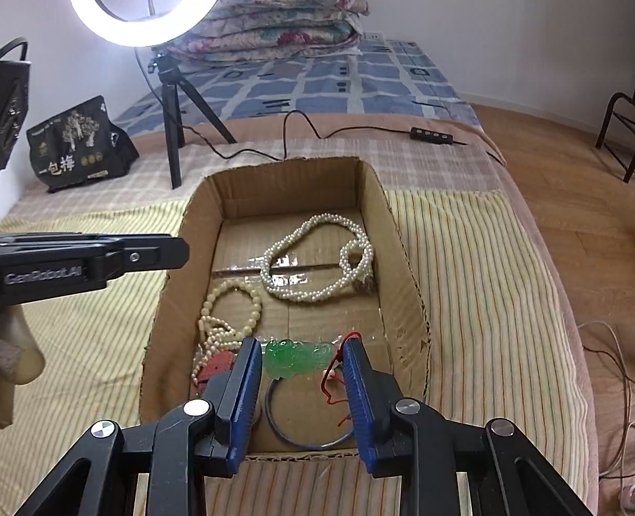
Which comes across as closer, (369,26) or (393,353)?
(393,353)

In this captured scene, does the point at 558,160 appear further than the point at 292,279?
Yes

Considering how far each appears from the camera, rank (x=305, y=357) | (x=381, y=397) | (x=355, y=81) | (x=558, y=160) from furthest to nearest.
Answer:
(x=558, y=160), (x=355, y=81), (x=305, y=357), (x=381, y=397)

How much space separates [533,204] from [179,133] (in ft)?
3.308

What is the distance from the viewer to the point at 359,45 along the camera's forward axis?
1.087 m

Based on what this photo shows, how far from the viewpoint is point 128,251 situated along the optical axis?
0.456ft

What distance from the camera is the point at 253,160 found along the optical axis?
0.442 metres

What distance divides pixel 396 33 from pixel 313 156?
4.193ft

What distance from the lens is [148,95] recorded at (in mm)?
923

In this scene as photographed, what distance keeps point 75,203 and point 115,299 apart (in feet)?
0.938

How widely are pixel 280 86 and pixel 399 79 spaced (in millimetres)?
322

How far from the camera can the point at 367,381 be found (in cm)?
8.7

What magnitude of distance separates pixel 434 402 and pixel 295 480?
0.369ft

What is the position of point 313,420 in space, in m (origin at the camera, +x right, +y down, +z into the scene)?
(-0.002, 0.112, 0.200)

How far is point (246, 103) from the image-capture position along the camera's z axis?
66.7 cm

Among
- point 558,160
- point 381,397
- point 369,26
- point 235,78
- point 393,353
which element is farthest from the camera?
point 369,26

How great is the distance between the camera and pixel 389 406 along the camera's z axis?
7.6cm

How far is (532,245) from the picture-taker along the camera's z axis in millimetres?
288

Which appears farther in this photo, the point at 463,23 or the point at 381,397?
the point at 463,23

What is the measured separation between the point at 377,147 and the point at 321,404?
0.363 metres

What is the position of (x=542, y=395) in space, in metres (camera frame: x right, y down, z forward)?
(0.183, 0.108, 0.193)

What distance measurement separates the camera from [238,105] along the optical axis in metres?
0.665

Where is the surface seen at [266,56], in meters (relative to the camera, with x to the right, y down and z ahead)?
(-0.172, -0.723, 0.967)
